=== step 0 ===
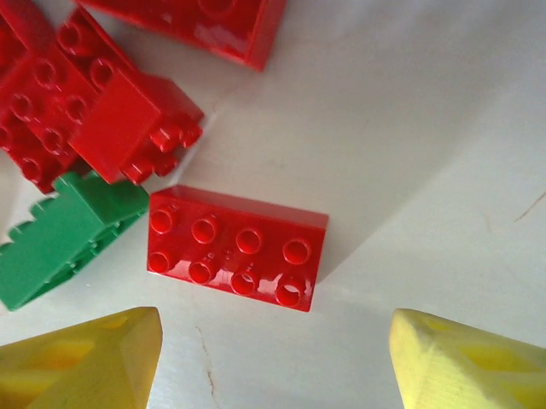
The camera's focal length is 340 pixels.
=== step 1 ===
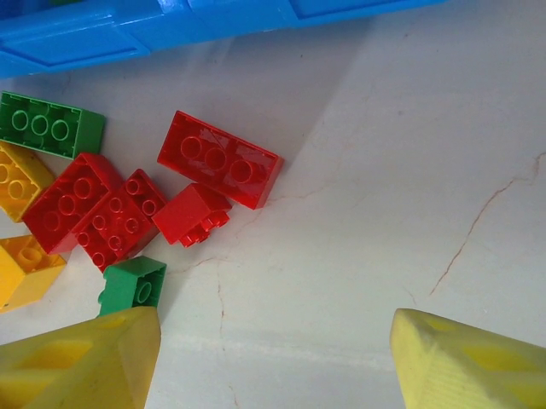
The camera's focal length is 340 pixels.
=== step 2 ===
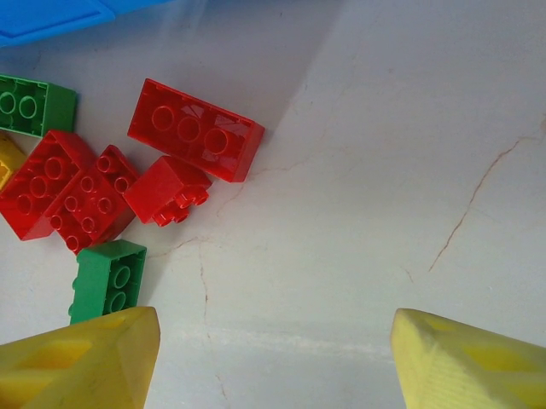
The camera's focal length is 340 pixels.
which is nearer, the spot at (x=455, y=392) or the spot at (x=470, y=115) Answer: Should be the spot at (x=455, y=392).
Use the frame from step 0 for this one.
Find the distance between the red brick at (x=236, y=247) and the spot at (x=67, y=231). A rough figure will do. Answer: Estimated: 6 cm.
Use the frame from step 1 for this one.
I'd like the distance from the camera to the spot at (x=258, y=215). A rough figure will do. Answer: Somewhere near 20 cm.
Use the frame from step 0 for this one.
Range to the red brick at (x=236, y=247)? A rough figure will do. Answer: Looks like 11 cm.
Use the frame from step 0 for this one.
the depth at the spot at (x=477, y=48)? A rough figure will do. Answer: Its depth is about 10 cm.
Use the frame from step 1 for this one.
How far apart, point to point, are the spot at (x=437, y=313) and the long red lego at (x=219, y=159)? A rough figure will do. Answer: Looks like 14 cm.
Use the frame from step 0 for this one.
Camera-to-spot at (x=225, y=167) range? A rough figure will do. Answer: The depth is 13 cm.
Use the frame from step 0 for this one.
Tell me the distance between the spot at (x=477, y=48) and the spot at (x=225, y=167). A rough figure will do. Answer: I get 9 cm.
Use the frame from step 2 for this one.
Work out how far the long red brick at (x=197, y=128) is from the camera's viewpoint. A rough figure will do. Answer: Approximately 17 cm.
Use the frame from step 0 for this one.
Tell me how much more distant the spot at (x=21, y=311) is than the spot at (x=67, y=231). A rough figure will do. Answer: 6 cm farther.
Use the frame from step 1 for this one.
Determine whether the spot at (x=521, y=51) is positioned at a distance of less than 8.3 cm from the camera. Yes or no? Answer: No.
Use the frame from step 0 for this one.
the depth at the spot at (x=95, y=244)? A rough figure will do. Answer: Somewhere near 13 cm.
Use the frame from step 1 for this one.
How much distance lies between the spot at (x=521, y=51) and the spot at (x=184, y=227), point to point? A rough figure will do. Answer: Approximately 19 cm.
